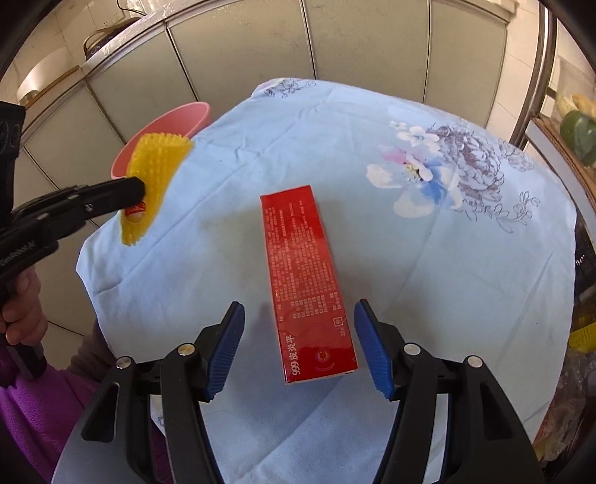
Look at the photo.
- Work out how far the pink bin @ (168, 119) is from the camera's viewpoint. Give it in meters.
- Roughly 0.385 meters from the viewpoint.
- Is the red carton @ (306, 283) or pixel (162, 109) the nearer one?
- It's the red carton @ (306, 283).
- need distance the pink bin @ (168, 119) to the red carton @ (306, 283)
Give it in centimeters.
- Looks like 48.5 centimeters.
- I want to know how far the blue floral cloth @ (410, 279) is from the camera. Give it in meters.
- 0.149 meters, roughly.
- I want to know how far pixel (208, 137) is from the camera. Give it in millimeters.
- I'd estimate 278 millimeters.
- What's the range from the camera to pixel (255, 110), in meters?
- Looks like 0.300 meters.
